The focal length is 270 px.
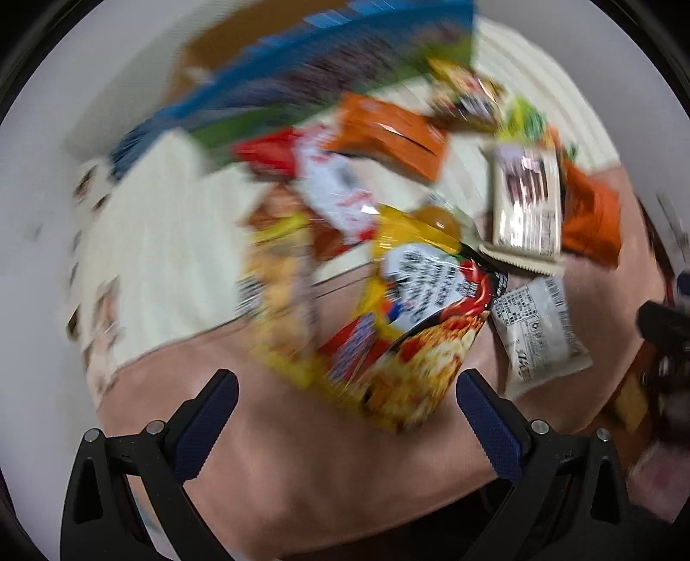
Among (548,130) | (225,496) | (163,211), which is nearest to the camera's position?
(548,130)

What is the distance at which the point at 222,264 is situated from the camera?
22.0 cm

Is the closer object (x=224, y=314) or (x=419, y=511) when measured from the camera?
(x=419, y=511)

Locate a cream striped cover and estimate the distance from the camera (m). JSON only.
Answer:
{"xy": [172, 258], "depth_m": 0.236}

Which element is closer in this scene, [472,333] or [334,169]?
[472,333]

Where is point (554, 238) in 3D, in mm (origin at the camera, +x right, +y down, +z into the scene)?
(136, -35, 133)

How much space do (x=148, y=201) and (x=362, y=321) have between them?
33.2cm

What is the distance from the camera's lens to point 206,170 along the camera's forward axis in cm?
25.1

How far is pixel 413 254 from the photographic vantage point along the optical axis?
0.17 metres

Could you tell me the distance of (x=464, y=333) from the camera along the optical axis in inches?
6.16

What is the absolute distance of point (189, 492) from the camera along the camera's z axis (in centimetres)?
18.4

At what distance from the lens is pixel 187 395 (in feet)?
0.66

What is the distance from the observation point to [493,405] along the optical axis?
0.258 ft

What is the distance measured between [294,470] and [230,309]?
14.6cm

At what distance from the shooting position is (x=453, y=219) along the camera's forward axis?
17.4cm

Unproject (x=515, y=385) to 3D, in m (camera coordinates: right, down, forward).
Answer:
(0.110, 0.061, 0.141)

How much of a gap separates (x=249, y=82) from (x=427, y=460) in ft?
1.07

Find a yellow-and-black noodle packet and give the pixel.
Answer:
(410, 345)

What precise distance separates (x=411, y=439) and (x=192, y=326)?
0.678 ft
